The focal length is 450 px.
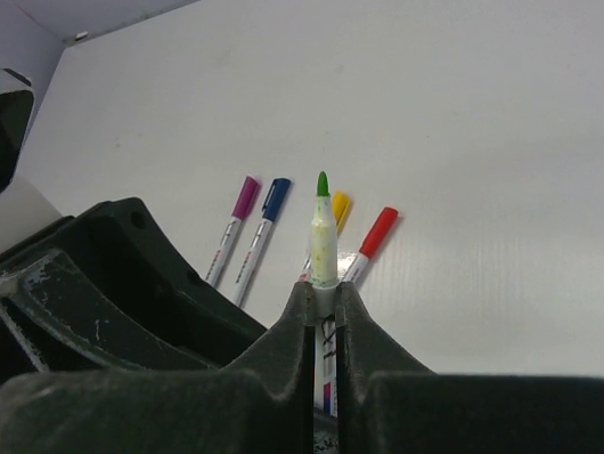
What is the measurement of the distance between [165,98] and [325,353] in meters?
0.512

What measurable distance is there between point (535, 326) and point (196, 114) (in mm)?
414

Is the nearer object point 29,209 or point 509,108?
point 29,209

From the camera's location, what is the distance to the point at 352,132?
0.398 metres

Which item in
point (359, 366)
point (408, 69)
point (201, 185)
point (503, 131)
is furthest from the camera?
point (201, 185)

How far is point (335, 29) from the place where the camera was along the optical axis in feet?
1.517

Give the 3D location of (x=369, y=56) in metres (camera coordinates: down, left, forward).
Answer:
(-0.161, -0.064, 0.424)

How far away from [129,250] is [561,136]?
28.8 centimetres

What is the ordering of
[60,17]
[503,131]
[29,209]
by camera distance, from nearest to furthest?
[29,209], [503,131], [60,17]

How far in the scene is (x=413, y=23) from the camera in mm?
413

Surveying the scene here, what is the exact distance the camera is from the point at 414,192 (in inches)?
13.56

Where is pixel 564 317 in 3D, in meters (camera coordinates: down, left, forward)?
(0.055, -0.160, 0.259)

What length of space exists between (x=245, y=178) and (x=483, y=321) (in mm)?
249

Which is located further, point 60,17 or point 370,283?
point 60,17

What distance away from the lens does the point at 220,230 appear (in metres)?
0.432

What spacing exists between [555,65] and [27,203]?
1.142 feet

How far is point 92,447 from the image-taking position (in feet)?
0.105

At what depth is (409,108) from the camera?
377 millimetres

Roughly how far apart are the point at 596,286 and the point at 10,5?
34.50 inches

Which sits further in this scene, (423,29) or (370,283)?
(423,29)

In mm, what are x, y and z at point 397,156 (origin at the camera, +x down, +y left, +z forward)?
(-57, -78, 365)

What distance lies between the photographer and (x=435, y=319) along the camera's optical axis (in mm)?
298

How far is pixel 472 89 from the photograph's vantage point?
35.4 centimetres
